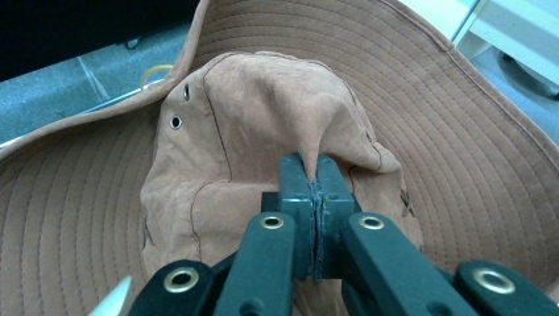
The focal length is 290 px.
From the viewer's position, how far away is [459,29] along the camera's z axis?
4.156 ft

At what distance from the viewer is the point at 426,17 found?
4.411 ft

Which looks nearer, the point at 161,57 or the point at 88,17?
the point at 88,17

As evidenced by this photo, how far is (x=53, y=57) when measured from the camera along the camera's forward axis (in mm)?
1208

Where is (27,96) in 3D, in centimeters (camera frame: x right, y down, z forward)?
(-112.5, -27.2, 127.0)

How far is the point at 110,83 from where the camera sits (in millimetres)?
1346

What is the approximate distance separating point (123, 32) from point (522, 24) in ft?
5.452

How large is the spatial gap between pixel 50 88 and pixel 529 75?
8.162ft

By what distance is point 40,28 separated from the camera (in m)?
1.093

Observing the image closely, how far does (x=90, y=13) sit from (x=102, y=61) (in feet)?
0.993

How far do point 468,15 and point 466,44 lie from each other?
0.223 meters

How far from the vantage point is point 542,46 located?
1097 mm

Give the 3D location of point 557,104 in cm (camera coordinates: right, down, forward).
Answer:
(146.3, -28.0, 150.1)

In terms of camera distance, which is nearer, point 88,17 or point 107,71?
point 88,17

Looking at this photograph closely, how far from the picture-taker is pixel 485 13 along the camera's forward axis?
1.183m

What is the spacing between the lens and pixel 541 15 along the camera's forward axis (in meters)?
1.048
